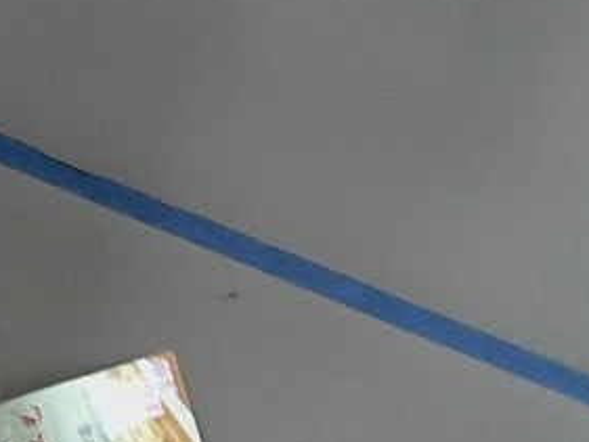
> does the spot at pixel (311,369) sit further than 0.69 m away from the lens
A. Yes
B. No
B
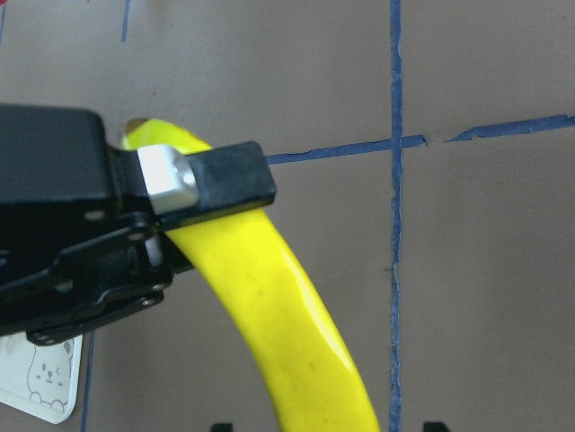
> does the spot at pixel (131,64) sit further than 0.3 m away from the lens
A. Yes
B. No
A
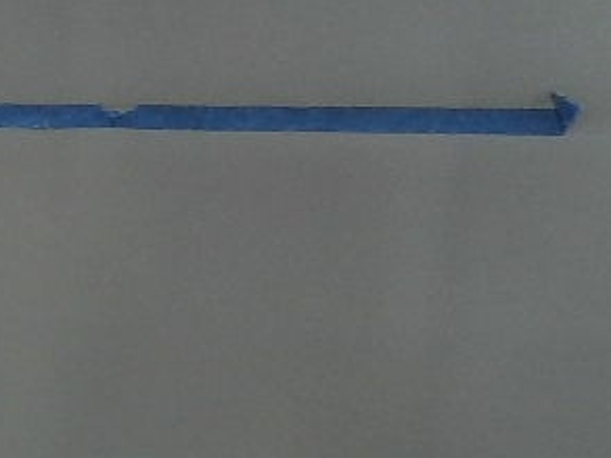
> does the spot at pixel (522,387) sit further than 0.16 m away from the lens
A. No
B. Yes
B
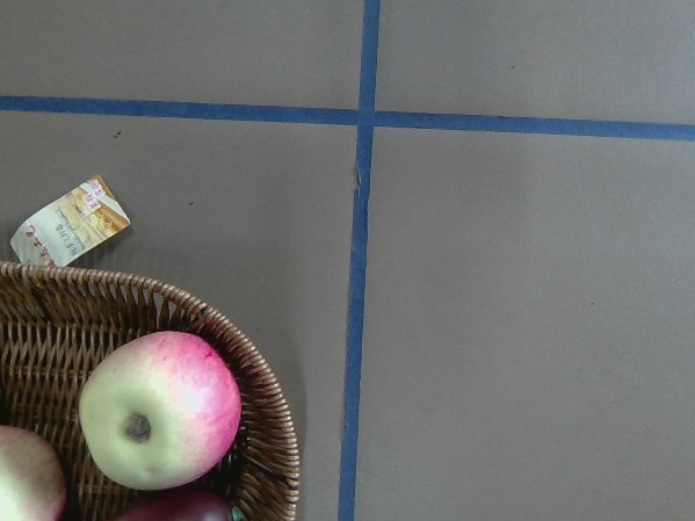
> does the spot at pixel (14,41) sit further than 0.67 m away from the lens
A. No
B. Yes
A
